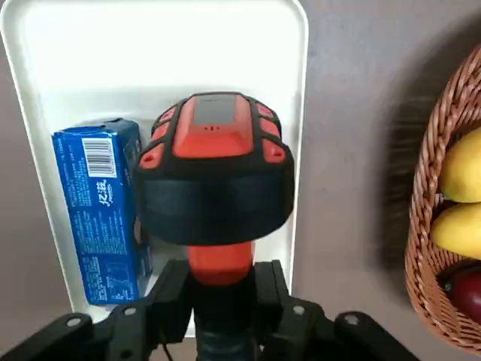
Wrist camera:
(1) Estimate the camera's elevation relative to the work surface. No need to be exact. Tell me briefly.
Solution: The camera is at 0.29m.
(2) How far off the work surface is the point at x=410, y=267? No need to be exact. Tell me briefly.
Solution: Its height is 0.06m.
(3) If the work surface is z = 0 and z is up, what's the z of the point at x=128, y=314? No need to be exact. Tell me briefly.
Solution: It's 0.21m up.
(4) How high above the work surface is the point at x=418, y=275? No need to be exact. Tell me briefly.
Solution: It's 0.06m up.
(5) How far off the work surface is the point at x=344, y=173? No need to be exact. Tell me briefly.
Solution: Its height is 0.00m.
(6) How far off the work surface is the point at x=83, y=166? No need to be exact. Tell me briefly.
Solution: Its height is 0.06m.
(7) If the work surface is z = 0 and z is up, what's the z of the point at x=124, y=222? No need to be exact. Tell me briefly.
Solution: It's 0.06m up.
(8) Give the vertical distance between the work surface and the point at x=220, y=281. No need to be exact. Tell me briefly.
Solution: It's 0.19m up.
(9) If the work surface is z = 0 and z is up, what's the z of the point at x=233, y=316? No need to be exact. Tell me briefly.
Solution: It's 0.19m up.
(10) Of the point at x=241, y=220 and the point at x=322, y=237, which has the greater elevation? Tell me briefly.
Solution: The point at x=241, y=220 is higher.
